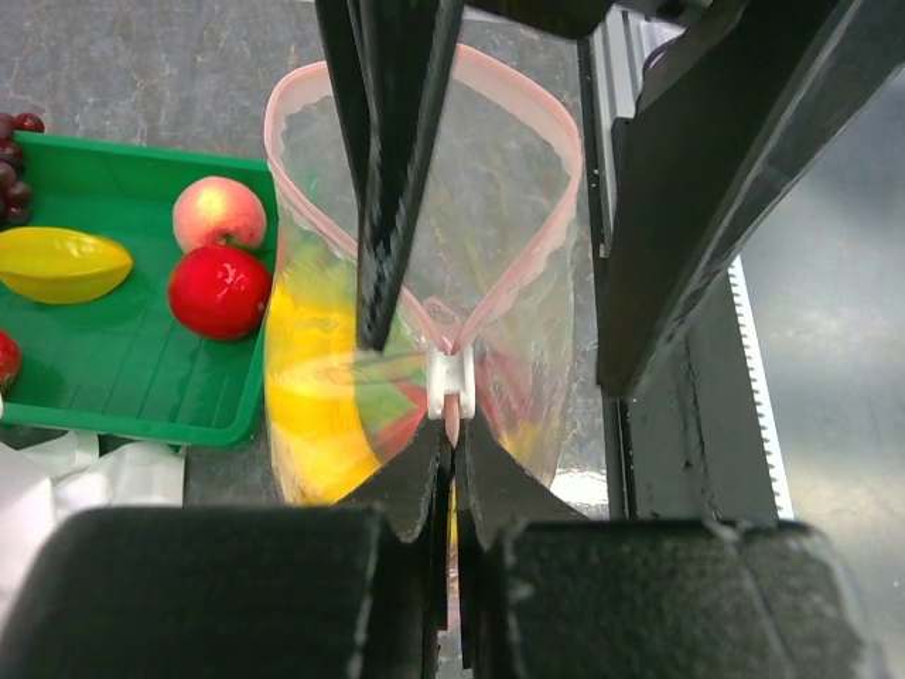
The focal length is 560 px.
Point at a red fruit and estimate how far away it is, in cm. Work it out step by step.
Position in the image: (218, 283)
Edges: (206, 335), (230, 248)
Apparent size = √((230 - 206)² + (335 - 248)²) = 90 px
Physical size ≈ 6.8 cm
Depth = focal length × physical size / apparent size = 560 × 6.8 / 90 = 42.3 cm
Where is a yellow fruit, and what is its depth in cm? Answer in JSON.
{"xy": [51, 265], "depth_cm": 42.3}
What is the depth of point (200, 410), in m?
0.43
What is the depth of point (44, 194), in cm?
50.3
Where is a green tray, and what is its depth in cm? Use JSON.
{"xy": [111, 367], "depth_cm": 43.9}
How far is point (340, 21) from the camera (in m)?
0.11
